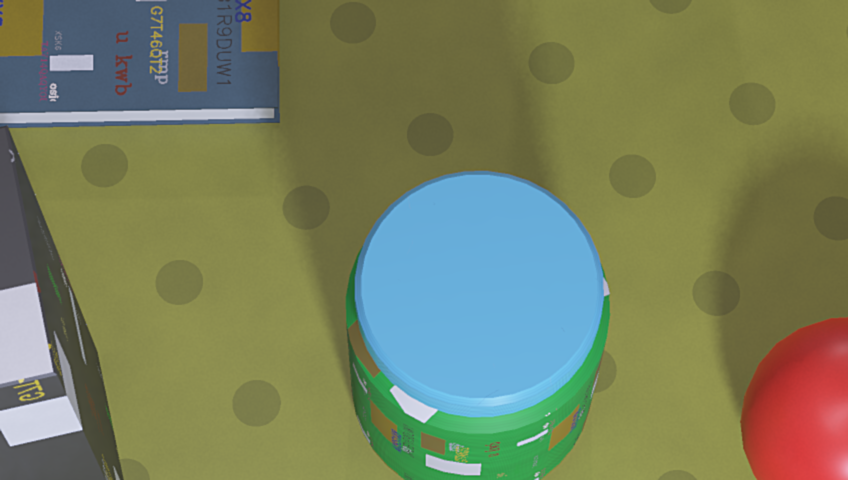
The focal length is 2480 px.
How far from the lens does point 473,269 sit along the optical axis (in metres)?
0.745

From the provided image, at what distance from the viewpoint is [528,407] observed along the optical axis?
0.747 m

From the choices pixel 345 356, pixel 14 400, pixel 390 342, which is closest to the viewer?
pixel 14 400

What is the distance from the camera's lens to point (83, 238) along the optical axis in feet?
2.831

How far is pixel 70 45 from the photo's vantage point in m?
0.872

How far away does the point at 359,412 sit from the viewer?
81.7cm

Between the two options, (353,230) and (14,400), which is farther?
(353,230)

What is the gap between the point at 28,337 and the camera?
2.094 feet

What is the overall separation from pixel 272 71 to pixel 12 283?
0.797 ft

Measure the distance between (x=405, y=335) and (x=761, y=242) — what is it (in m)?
0.178

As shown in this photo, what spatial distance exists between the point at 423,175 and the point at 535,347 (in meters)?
0.149

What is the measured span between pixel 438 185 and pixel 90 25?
182 mm

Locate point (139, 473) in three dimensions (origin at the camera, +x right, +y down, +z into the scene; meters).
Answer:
(-0.096, 0.079, 0.834)

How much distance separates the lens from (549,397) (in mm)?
748

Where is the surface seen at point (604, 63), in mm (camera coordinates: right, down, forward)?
(64, -63, 886)

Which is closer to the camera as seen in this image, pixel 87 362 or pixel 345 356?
pixel 87 362

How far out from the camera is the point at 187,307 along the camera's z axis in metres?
0.854
